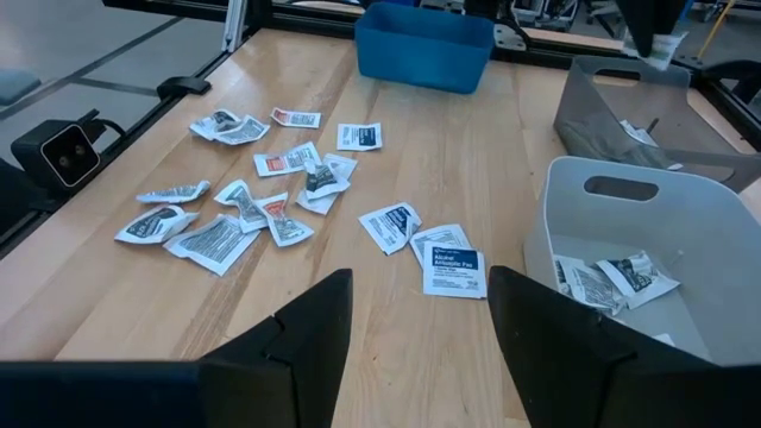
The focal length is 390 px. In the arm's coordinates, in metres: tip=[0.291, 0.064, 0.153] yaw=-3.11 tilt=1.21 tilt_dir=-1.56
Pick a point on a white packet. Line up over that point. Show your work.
White packet: at (212, 244)
Spot straight below the gripper: below the picture
Offset right in the picture: about -0.142 m
Offset up in the picture: about 0.144 m
Picture right, in the arm's axes = (cos(yaw), sin(yaw)) = (cos(-3.11), sin(-3.11)) = (-1.000, -0.032)
Picture up, in the arm's axes = (-sin(yaw), cos(yaw)) = (0.032, -1.000)
Move = offset right * picture right + offset up * picture up = -0.142 * (-1.000, -0.032) + 0.144 * (0.032, -1.000) = (0.147, -0.139) m
Goal = tip + move = (0.291, 0.064) + (0.147, -0.139) = (0.438, -0.075) m
Distance to move = sqrt(0.147^2 + (-0.139)^2) = 0.202 m
Lined up already (within 0.02 m)? 0.202 >= 0.02, so no
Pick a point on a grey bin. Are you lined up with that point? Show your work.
Grey bin: at (601, 101)
Spot straight below the gripper: below the picture
Offset right in the picture: about 0.201 m
Offset up in the picture: about 0.280 m
Picture right, in the arm's axes = (cos(yaw), sin(yaw)) = (cos(-3.11), sin(-3.11)) = (-1.000, -0.032)
Picture up, in the arm's axes = (-sin(yaw), cos(yaw)) = (0.032, -1.000)
Move = offset right * picture right + offset up * picture up = 0.201 * (-1.000, -0.032) + 0.280 * (0.032, -1.000) = (-0.192, -0.286) m
Goal = tip + move = (0.291, 0.064) + (-0.192, -0.286) = (0.099, -0.222) m
Distance to move = sqrt((-0.192)^2 + (-0.286)^2) = 0.344 m
Lined up (within 0.02 m)? 0.344 >= 0.02, so no
